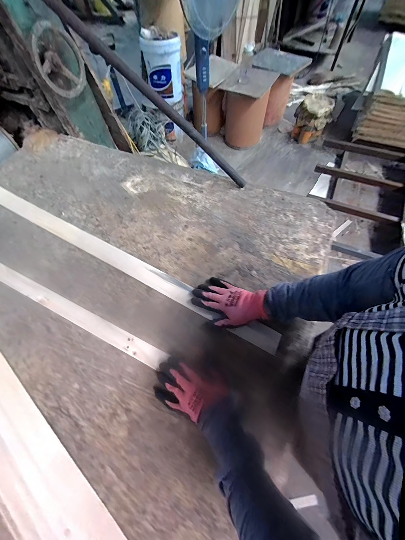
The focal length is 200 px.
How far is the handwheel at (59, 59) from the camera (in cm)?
62.2
